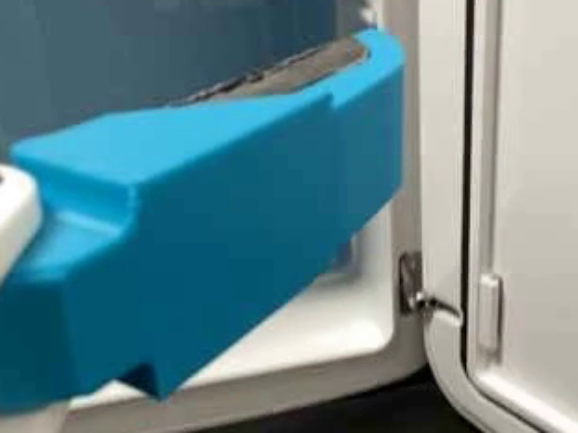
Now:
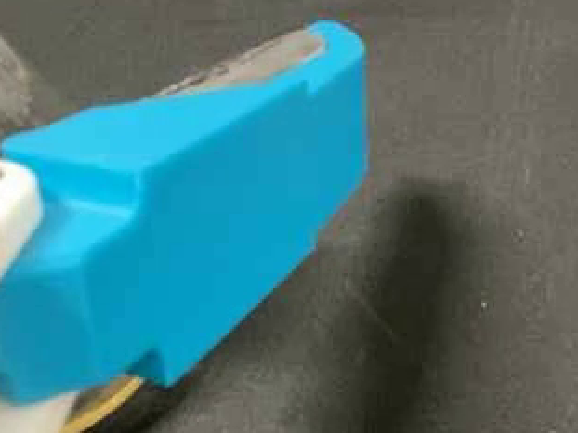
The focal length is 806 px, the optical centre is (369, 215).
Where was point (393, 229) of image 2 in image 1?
out of view
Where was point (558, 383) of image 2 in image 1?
out of view
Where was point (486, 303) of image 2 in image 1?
out of view
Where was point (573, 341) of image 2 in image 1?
out of view
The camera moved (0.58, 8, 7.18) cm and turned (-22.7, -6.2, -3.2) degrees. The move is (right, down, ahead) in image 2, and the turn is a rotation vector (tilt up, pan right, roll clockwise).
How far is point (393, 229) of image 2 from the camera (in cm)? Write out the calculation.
In image 1: out of view, so can't triangulate
Estimated depth: about 21.2 cm
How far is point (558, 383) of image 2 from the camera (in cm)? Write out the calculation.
In image 1: out of view, so can't triangulate
Estimated depth: about 17.8 cm
